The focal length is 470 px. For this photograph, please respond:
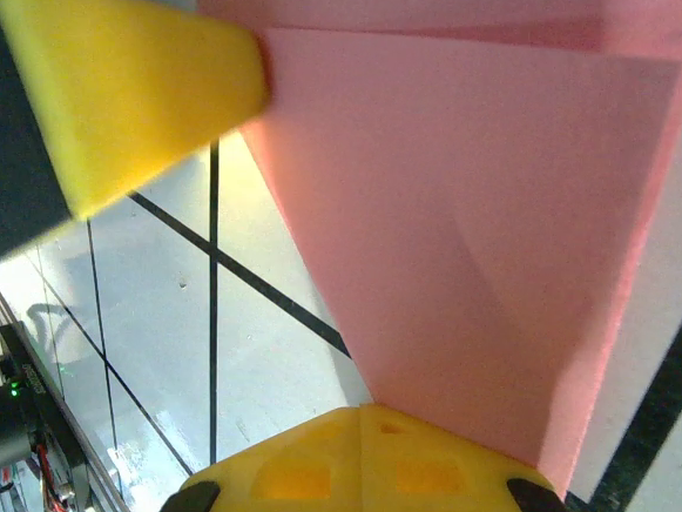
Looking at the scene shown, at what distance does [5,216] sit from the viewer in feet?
0.229

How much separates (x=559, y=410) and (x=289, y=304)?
60 mm

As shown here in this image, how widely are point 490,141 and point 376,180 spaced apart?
21mm

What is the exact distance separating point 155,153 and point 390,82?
0.128 feet

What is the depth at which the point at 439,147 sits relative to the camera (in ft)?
0.221

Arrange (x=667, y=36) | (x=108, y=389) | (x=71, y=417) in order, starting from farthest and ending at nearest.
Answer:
(x=71, y=417)
(x=108, y=389)
(x=667, y=36)

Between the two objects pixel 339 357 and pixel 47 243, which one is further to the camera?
pixel 47 243

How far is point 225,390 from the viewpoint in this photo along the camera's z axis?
0.453 feet

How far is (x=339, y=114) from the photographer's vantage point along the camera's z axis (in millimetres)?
80

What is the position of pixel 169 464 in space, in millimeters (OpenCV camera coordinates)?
(-71, 87, 193)

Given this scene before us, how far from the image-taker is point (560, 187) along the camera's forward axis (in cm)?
5.6

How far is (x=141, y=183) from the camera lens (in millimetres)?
76

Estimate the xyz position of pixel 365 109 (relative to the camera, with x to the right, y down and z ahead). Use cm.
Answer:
(0.4, -2.4, 7.6)

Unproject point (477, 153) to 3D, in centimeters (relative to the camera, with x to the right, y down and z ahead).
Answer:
(1.9, -1.4, 6.3)

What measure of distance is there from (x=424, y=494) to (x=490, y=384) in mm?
20

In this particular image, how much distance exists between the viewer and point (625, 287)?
0.054 m

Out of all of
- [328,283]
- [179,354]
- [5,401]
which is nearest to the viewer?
[328,283]

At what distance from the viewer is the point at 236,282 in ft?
0.391

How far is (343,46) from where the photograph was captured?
0.076m

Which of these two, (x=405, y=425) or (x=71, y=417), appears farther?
(x=71, y=417)

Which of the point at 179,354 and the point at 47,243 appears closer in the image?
the point at 179,354

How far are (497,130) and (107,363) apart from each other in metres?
0.225
